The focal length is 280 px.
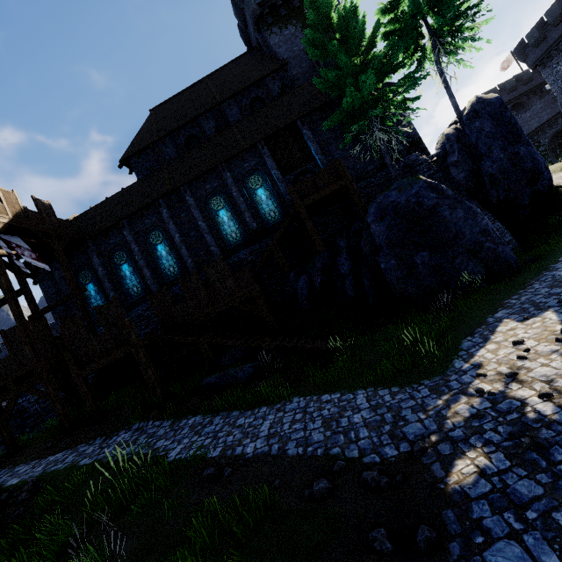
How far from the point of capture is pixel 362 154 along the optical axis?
16.7 metres

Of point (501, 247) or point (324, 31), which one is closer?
point (501, 247)

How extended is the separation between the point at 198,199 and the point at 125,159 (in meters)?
8.77

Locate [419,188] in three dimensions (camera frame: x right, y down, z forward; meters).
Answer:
(6.35, -4.26, 12.91)

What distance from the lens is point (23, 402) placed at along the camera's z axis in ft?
62.3

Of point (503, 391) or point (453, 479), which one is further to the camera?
point (503, 391)

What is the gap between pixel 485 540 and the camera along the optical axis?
3.36 m

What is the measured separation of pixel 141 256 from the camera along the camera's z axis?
19.4 metres

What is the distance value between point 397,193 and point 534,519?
1265cm

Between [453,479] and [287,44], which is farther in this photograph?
[287,44]

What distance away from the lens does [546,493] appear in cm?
352

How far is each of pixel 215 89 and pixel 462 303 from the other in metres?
24.8

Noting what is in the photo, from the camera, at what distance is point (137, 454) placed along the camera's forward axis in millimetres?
8898

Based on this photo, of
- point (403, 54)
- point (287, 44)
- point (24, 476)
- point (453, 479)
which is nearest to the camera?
point (453, 479)

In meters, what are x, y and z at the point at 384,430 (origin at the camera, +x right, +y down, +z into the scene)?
(2.25, 3.27, 6.14)

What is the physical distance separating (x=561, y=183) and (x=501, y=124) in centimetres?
584

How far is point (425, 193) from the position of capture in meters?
12.9

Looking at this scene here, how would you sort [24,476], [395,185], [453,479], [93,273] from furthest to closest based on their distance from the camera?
[93,273]
[395,185]
[24,476]
[453,479]

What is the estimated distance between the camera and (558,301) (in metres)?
8.02

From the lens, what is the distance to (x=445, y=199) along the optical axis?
1284 centimetres

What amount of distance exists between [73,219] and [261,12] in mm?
21970

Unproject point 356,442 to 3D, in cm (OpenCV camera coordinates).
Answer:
(165, 349, 609)

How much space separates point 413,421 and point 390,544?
2.74 metres
